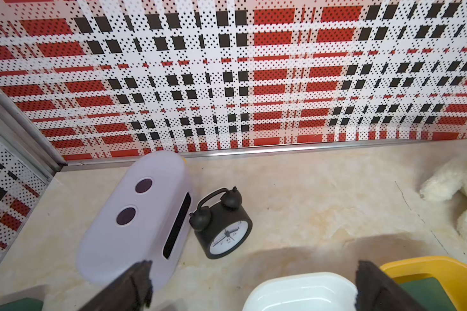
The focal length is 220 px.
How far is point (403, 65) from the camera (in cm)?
45.0
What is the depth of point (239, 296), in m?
0.330
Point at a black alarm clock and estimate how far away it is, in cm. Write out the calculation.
Pixel: (221, 223)
Edge pixels: (195, 235), (245, 211)
Span in pixels = sqrt((245 - 195)^2 + (235 - 211)^2) = 55 px
Actual span: about 8.2 cm
Distance = focal length * actual span / span in pixels = 220 * 8.2 / 55 = 32.8 cm
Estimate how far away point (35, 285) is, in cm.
34.1
